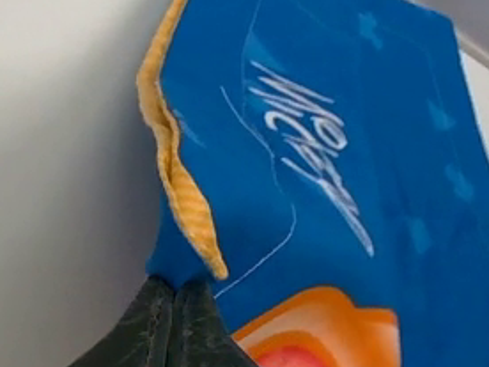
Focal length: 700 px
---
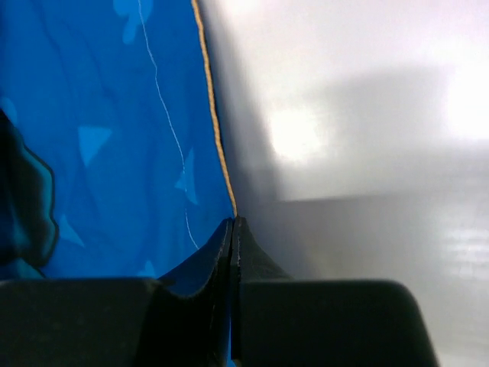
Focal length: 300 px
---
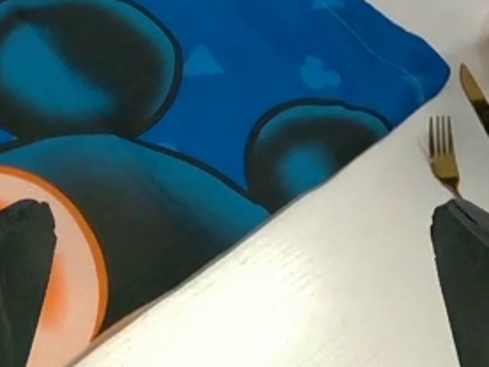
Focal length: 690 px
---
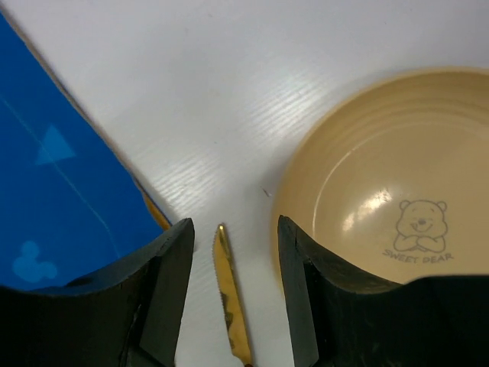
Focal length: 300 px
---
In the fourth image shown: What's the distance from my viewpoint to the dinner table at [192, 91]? 21.5 cm
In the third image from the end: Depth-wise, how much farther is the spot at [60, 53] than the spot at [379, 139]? 8.3 cm
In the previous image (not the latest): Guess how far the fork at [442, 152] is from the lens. 54.7 cm
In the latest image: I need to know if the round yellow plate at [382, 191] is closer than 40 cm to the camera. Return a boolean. true
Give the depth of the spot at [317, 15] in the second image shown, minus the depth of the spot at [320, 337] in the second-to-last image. -30.5 cm
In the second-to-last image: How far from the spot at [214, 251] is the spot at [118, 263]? 6.1 cm
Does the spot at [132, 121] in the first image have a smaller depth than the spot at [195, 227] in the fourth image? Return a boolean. false
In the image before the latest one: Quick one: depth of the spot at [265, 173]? 49.3 cm
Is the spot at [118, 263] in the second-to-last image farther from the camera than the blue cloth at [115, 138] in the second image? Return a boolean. true
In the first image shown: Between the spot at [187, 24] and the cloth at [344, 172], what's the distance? 13.7 cm
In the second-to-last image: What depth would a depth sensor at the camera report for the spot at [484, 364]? 11.4 cm
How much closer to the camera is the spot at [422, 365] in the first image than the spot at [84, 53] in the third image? 8.8 cm
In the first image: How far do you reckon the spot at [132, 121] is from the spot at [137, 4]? 8.3 cm
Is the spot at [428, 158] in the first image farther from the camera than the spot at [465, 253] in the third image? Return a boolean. true
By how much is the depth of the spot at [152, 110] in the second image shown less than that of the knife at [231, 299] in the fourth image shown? 4.3 cm
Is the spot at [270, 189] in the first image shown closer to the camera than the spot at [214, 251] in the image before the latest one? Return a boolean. true
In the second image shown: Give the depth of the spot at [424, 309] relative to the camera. 13.9 cm
